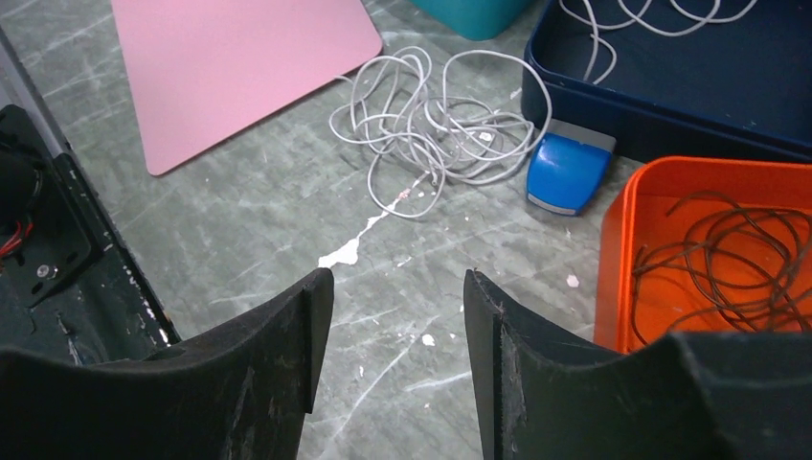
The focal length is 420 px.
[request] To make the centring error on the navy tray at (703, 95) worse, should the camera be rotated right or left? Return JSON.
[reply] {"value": "left"}
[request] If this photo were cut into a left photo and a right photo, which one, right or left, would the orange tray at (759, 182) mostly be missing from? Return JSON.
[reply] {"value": "left"}
